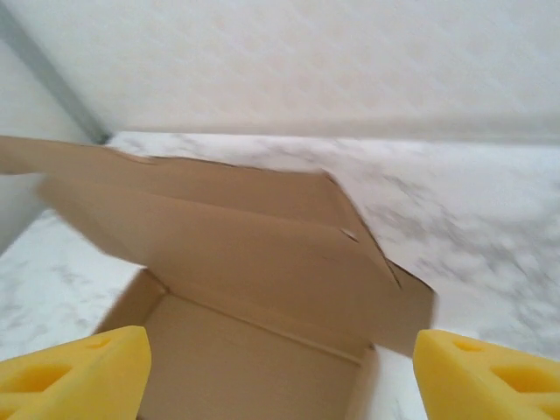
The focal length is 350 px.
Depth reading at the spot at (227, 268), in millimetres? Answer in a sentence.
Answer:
From the lens, the spot at (227, 268) is about 276 millimeters away.
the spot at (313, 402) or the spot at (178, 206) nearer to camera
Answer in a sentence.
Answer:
Looking at the spot at (313, 402) and the spot at (178, 206), the camera sits closer to the spot at (178, 206).
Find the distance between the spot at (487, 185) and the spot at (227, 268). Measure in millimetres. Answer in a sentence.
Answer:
The distance from the spot at (487, 185) to the spot at (227, 268) is 330 millimeters.
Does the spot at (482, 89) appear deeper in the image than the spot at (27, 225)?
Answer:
No.
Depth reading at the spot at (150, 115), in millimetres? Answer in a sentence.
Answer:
The distance between the lens and the spot at (150, 115) is 698 millimeters.
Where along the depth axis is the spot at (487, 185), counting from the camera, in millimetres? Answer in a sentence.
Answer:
Measured from the camera, the spot at (487, 185) is 409 millimeters away.
